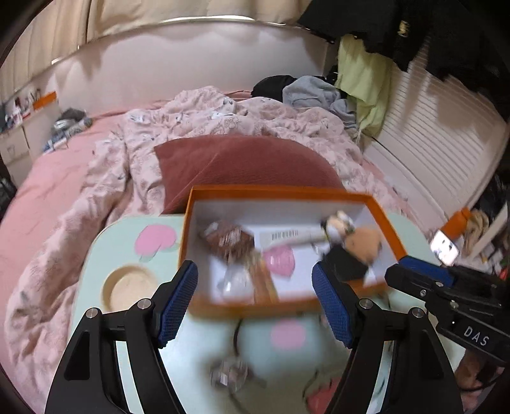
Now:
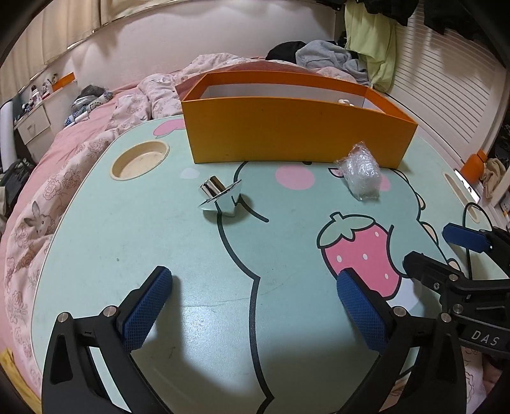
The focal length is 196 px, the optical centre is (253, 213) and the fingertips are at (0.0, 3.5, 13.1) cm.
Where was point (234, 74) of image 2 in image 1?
[223, 191]
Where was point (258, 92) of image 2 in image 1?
[247, 214]
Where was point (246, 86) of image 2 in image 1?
[236, 205]
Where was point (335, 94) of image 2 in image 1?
[333, 207]
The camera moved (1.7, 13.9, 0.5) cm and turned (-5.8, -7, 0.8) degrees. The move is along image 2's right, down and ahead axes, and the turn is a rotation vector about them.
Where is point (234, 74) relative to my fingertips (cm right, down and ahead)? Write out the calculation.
Same point in image 1: (223, 191)
Lens distortion: too large to triangulate
Depth by eye ~ 21.2 cm
Right of the camera ~ -2.6 cm
Down from the camera ~ -18.7 cm
Offset = (right, down, depth) - fingertips = (-2.6, -18.7, 21.2) - (0.0, 3.5, 13.1) = (-2.6, -22.2, 8.1) cm
Would the fingertips close on that exact spot? no
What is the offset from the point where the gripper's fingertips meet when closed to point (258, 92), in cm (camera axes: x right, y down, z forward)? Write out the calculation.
Same point in image 1: (247, 214)
Lens distortion: too large to triangulate
Depth by eye ~ 23.4 cm
Right of the camera ~ 0.7 cm
Down from the camera ~ -16.9 cm
Offset = (right, down, depth) - fingertips = (0.7, -16.9, 23.4) - (0.0, 3.5, 13.1) = (0.7, -20.4, 10.3) cm
Would the fingertips close on that exact spot? no
